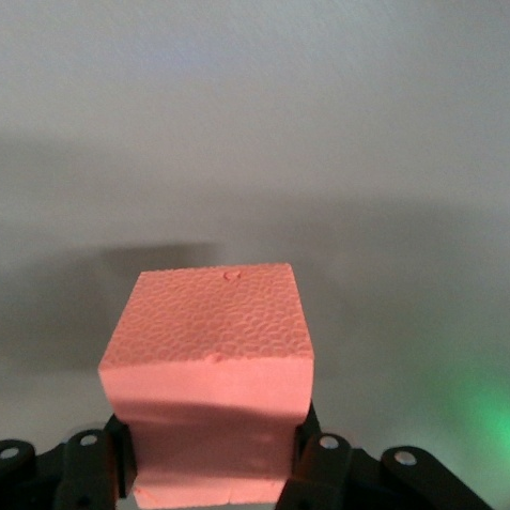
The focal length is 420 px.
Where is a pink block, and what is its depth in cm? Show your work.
Location: (207, 362)
Edges: (106, 392), (311, 380)
Apparent size = sqrt((311 - 106)^2 + (392 - 380)^2) = 205 px
Physical size: about 5.8 cm
Distance = focal length * physical size / apparent size = 420 * 5.8 / 205 = 11.9 cm
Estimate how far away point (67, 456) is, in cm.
10.7
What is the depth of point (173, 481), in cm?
13.4
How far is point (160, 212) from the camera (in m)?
0.214
